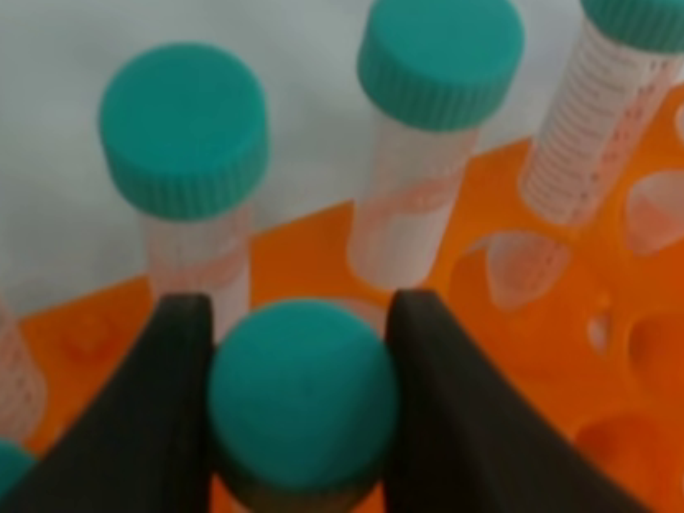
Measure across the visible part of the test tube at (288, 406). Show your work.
Physical span ≈ 2.0 cm
Endpoints: (207, 406), (397, 406)
Apparent span = 397 - 207 = 190 px
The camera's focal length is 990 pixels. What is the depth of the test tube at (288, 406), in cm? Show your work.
Depth = focal length · physical span / apparent span = 990 · 2.0 / 190 = 10.4 cm
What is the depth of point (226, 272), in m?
0.14
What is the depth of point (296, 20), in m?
0.27
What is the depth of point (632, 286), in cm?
17.7
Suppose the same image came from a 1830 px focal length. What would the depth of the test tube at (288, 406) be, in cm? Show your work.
Depth = focal length · physical span / apparent span = 1830 · 2.0 / 190 = 19.3 cm
